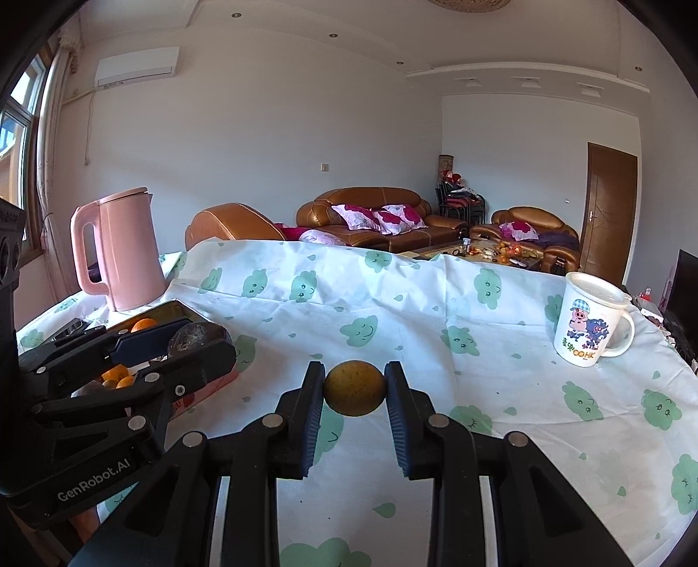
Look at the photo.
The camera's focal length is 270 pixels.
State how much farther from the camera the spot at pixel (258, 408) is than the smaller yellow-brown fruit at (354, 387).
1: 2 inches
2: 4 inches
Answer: 2: 4 inches
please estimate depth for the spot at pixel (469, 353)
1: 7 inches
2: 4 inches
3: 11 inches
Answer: 3: 11 inches
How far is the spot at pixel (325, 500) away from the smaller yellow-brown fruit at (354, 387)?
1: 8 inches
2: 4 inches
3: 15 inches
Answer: 2: 4 inches
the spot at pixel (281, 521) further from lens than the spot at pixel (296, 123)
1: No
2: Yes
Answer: 1: No
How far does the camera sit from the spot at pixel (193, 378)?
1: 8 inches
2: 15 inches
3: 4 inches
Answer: 3: 4 inches
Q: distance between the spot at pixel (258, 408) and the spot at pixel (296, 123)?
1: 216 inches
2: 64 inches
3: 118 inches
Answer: 3: 118 inches
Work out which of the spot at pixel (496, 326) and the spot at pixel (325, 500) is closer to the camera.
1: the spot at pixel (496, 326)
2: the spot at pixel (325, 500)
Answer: 2: the spot at pixel (325, 500)
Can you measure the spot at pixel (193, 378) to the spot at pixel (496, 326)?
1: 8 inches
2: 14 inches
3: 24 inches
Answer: 2: 14 inches
